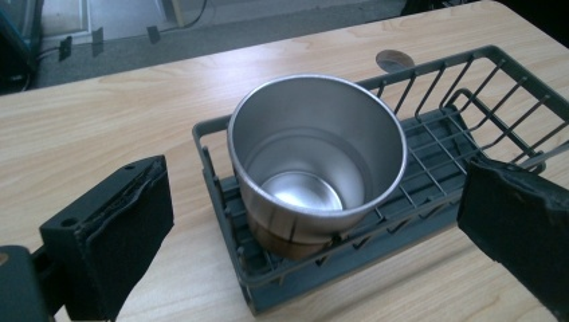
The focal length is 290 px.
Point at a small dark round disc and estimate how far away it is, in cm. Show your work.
Pixel: (395, 61)
Edges: (376, 61), (414, 61)
Apparent size = 414 − 376 = 38 px
Actual size ≈ 4.8 cm
Distance = focal length × actual size ÷ apparent size = 290 × 4.8 ÷ 38 = 36.6 cm
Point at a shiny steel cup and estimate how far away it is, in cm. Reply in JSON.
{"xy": [316, 153], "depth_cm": 18.1}
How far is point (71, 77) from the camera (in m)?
1.224
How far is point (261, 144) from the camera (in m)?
0.168
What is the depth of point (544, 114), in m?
0.326
